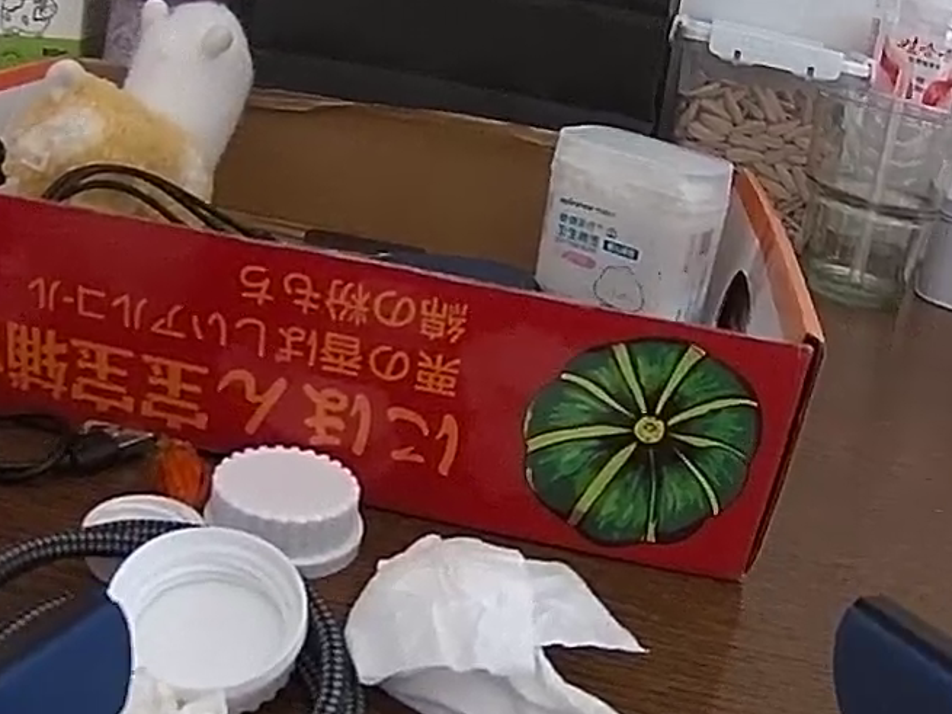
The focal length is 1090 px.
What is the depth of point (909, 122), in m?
0.552
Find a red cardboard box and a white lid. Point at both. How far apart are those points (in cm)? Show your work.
Red cardboard box: pixel (521, 416), depth: about 27.1 cm
White lid: pixel (285, 495), depth: about 26.1 cm
Difference across the image: about 6.1 cm
Depth difference = 27.1 - 26.1 = 1.0 cm
Straight-line distance = sqrt(difference across the image^2 + depth difference^2) = sqrt(6.1^2 + 1.0^2) = 6.2 cm
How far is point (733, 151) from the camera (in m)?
0.608
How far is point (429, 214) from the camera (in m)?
0.489
